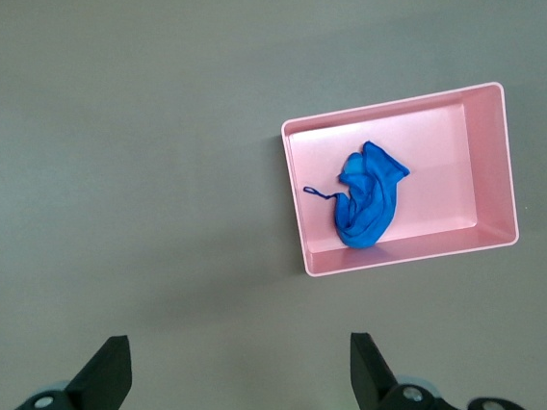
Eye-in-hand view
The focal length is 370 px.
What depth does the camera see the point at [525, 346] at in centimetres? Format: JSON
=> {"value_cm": 69.0}
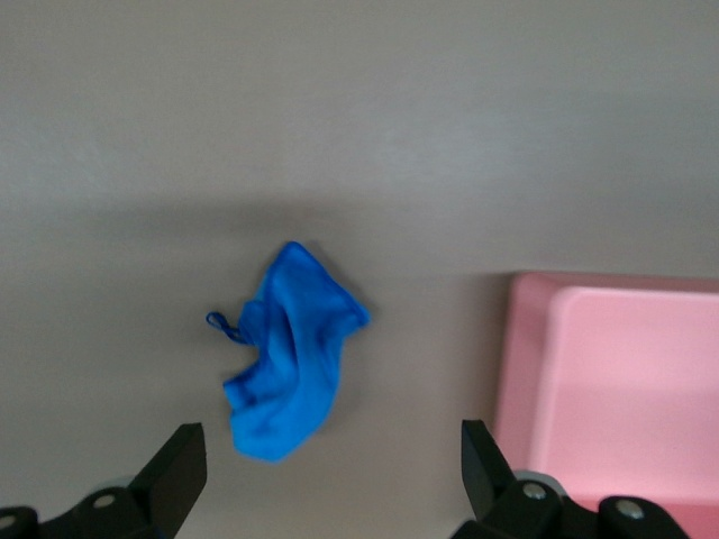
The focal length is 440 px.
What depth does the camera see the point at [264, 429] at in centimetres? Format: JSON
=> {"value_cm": 35.3}
